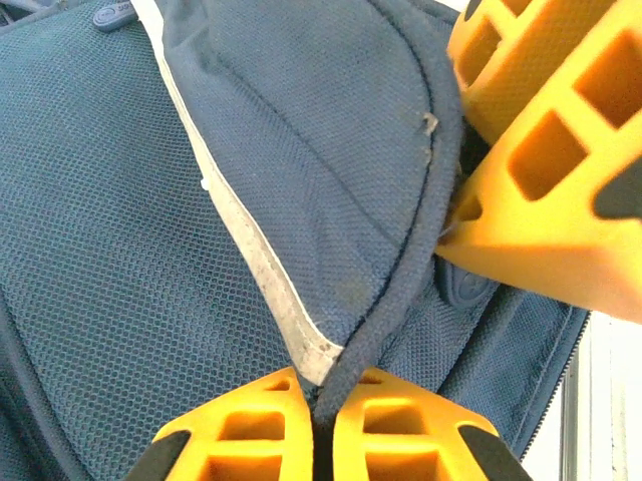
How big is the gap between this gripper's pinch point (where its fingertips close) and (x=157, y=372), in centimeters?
5.2

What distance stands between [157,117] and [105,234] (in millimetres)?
49

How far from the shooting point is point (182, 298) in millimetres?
123

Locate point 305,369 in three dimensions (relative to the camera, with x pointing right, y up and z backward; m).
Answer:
(-0.002, -0.025, -0.076)

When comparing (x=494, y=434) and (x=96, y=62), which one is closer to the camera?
(x=494, y=434)

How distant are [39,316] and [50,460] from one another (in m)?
0.041

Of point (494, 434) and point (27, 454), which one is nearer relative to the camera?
point (494, 434)

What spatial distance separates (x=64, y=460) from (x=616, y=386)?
0.245m

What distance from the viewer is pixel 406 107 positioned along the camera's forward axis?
0.070 m

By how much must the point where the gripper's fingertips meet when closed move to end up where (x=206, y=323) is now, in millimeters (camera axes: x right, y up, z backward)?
(-36, 9, -26)

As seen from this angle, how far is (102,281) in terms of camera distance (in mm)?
122

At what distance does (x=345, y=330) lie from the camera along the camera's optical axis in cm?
7.0

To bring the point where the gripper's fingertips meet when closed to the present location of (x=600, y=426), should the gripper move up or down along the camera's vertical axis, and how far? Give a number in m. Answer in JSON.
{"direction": "down", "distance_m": 0.058}

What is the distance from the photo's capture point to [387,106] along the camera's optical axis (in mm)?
73

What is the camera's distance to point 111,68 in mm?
152

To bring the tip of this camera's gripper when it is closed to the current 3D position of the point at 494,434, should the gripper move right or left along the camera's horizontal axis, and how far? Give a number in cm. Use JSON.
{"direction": "right", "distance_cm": 2.5}

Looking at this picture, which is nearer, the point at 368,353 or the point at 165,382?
the point at 368,353

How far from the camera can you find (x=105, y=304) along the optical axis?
11.9cm

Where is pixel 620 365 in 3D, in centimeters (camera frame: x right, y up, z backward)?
(16.1, -6.6, -20.7)

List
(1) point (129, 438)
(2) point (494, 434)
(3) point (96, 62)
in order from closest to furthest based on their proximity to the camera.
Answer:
(2) point (494, 434), (1) point (129, 438), (3) point (96, 62)

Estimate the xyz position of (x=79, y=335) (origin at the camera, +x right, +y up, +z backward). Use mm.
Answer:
(-70, -28, -115)

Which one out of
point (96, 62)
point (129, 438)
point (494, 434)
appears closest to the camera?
point (494, 434)

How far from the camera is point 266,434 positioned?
0.073 meters

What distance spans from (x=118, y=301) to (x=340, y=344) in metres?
0.082

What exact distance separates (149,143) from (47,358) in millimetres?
78

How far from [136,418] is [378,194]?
0.092m

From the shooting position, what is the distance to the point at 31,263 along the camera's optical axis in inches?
4.86
